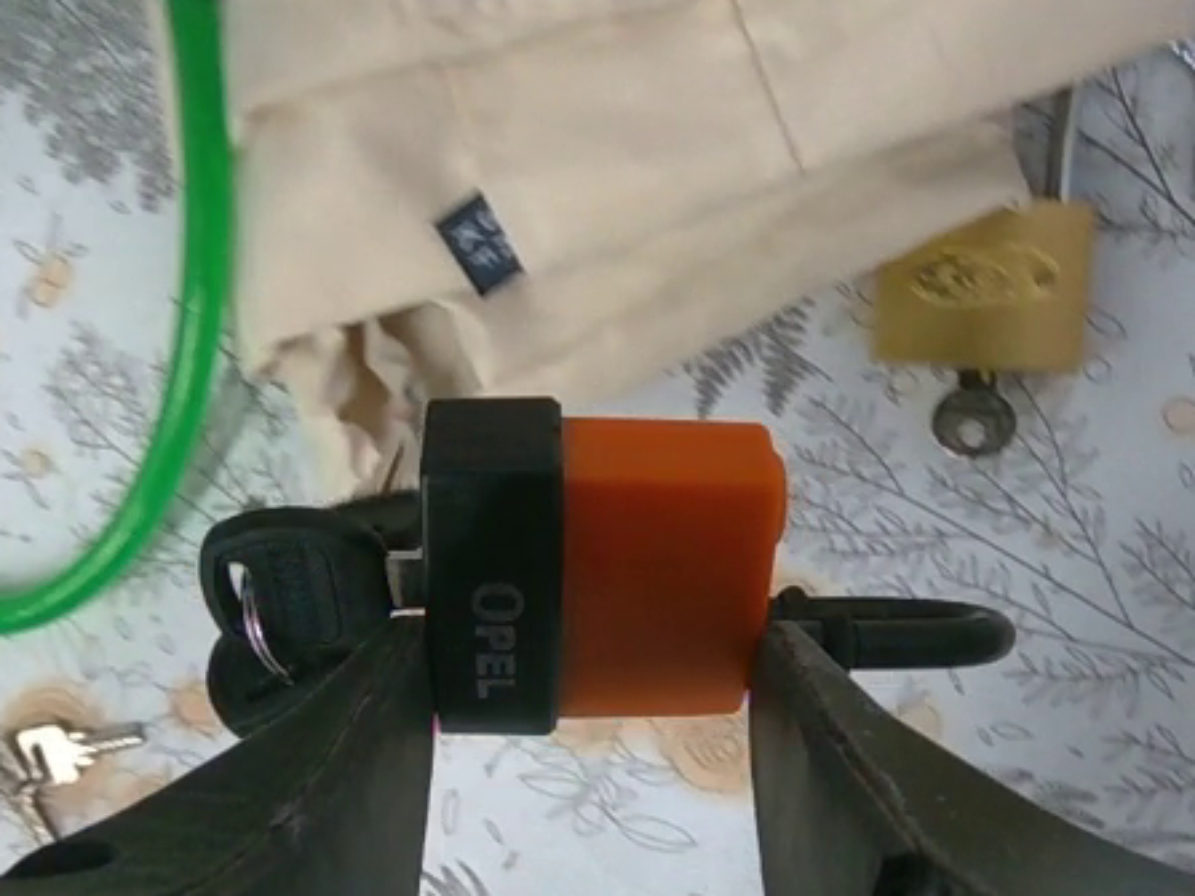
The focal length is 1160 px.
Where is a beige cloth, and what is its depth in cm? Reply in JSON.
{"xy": [696, 49], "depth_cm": 25.4}
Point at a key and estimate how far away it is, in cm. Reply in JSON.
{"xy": [60, 750], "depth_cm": 35.2}
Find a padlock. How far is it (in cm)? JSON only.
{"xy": [979, 300], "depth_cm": 26.6}
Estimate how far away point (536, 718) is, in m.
0.145
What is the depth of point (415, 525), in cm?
14.4
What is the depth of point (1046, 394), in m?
0.279
